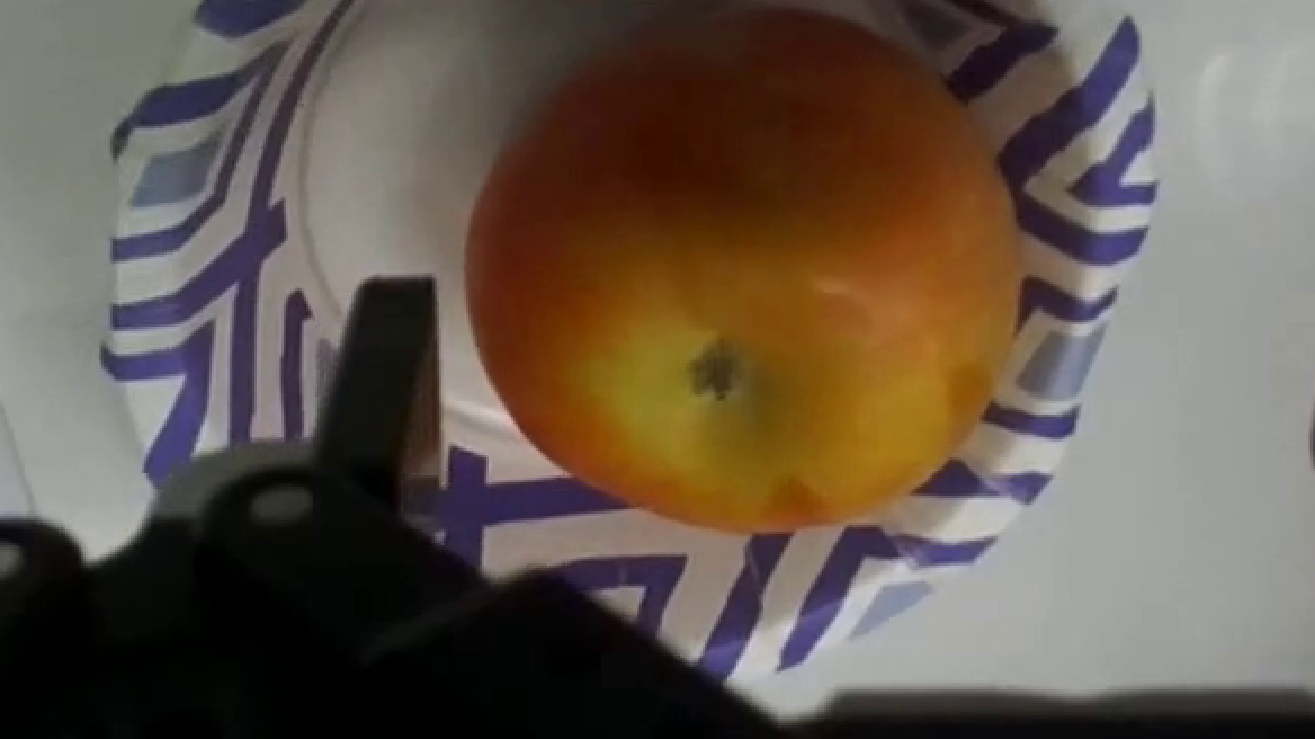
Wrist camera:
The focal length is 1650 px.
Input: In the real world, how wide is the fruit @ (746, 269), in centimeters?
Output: 7
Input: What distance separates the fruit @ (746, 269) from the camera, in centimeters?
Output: 20
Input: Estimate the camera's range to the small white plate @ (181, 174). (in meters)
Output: 0.20
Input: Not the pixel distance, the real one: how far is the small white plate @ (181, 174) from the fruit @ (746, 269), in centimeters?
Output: 7
